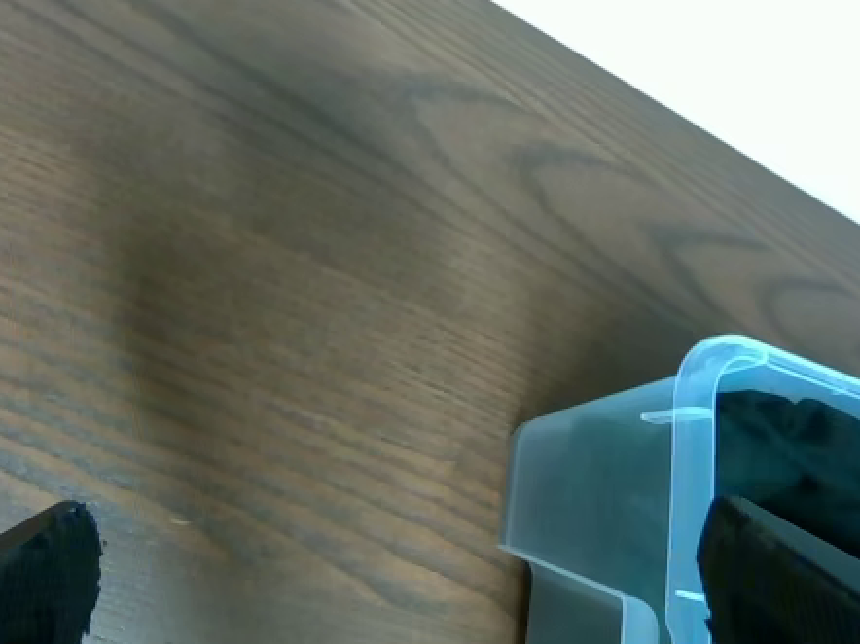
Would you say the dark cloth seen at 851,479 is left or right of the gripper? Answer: right
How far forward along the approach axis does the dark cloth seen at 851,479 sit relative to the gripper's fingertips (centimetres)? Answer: 12.7
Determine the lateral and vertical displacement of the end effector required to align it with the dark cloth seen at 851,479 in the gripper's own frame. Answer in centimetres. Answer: right by 18.9, down by 10.2
